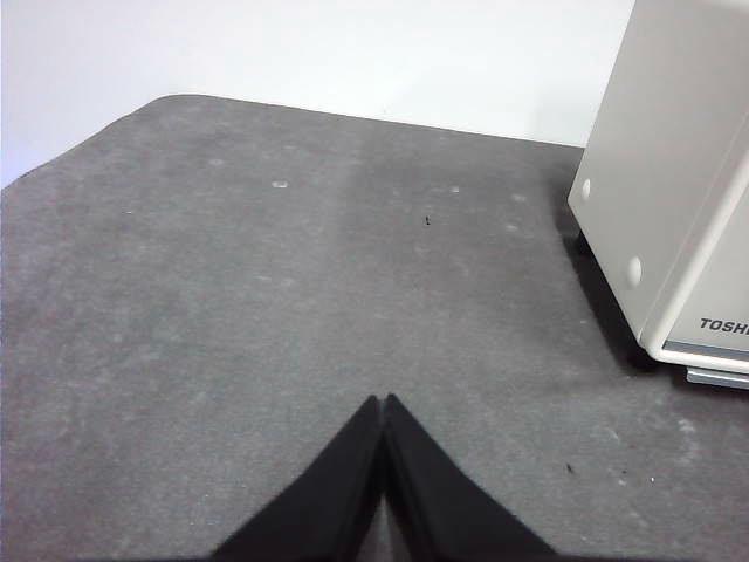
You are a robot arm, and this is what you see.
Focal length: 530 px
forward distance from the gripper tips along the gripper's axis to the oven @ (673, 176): 0.19 meters
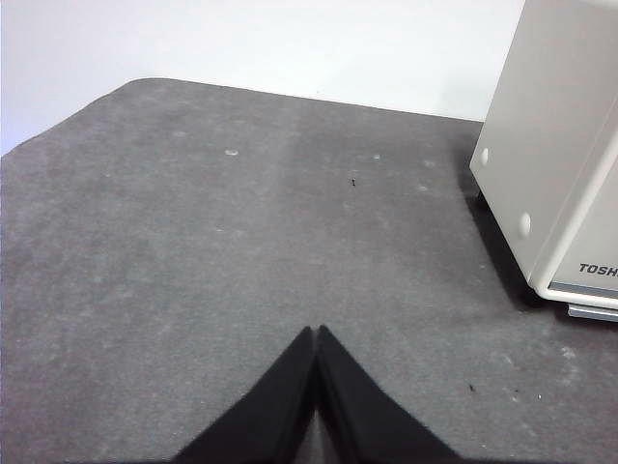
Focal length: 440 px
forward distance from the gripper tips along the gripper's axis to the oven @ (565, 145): 0.18 meters
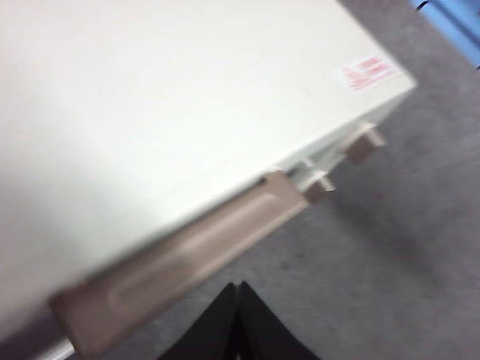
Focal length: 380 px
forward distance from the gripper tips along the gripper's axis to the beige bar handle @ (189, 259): 0.05 meters
